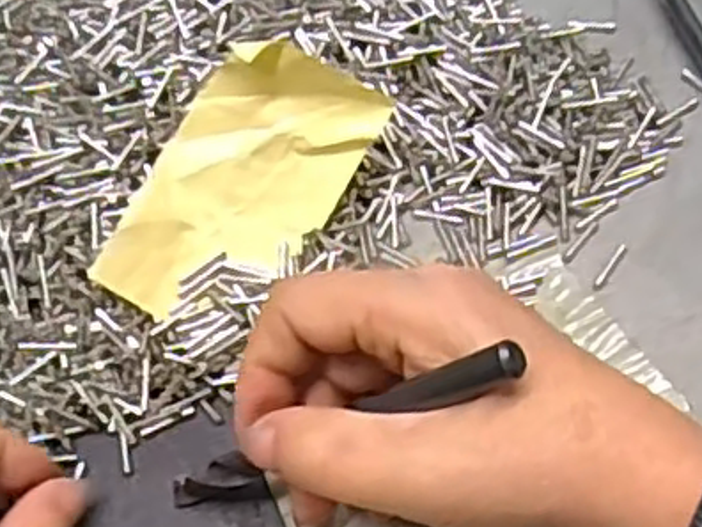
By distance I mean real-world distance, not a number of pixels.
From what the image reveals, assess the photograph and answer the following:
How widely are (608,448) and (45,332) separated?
18.2 centimetres

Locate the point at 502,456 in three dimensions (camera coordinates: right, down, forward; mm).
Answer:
(34, 44, 225)

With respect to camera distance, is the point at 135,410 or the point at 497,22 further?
the point at 497,22

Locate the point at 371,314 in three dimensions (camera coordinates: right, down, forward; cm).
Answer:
(0.5, 1.3, 24.8)

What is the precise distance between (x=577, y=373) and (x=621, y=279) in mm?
86

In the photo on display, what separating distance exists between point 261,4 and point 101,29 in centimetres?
5.4

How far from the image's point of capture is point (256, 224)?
331 millimetres

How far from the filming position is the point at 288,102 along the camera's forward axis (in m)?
0.33

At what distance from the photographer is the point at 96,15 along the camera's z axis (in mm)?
371

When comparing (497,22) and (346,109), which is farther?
(497,22)

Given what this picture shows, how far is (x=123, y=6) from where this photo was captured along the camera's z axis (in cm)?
36.7

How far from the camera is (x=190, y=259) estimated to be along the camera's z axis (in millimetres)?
327

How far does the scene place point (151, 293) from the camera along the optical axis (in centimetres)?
32.2

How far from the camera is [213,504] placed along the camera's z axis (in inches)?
11.64

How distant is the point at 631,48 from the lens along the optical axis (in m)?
0.36

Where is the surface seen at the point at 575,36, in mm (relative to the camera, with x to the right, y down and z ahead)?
(80, -80, 366)

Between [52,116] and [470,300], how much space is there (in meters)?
0.17

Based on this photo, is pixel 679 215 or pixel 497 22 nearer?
pixel 679 215

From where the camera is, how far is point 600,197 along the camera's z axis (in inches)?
12.95

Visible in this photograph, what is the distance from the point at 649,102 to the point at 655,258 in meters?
0.06

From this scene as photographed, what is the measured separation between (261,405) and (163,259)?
7.7 cm
